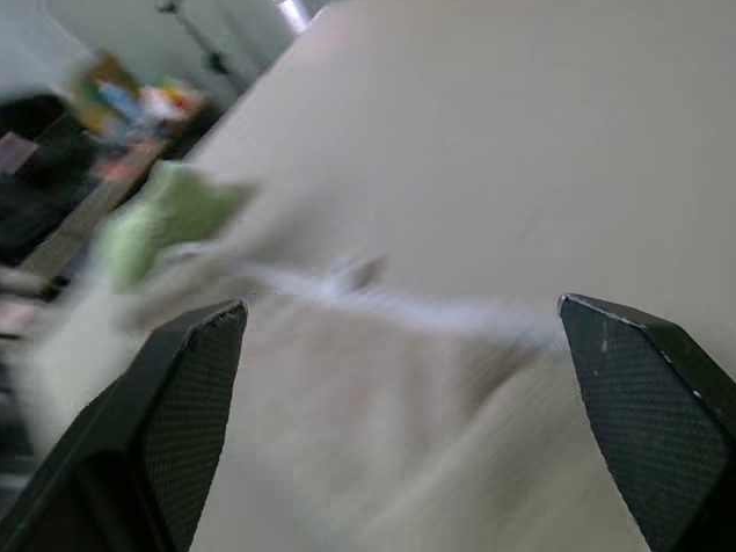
Is the spot at pixel [414, 316] in excess of 7 inches from the lens? True or false?
True
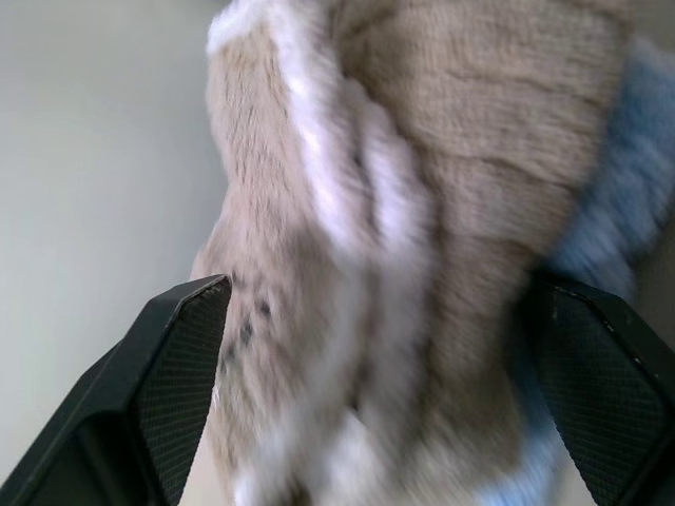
Is the spot at pixel [188, 297] in excess of 7.5 inches from the lens? True or false?
False
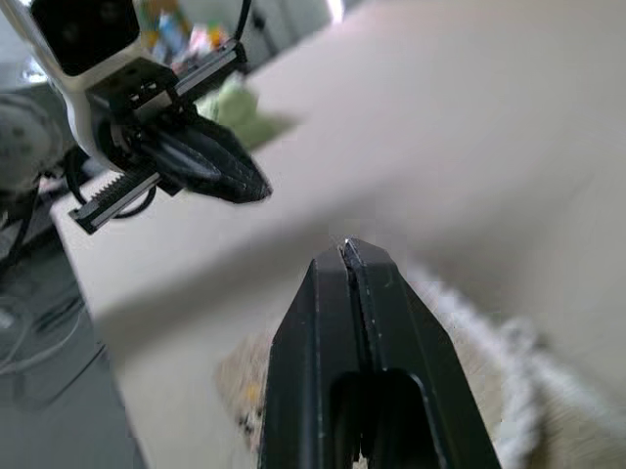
Is the spot at pixel [186, 423] in excess of 20 inches from the lens? True or false?
False
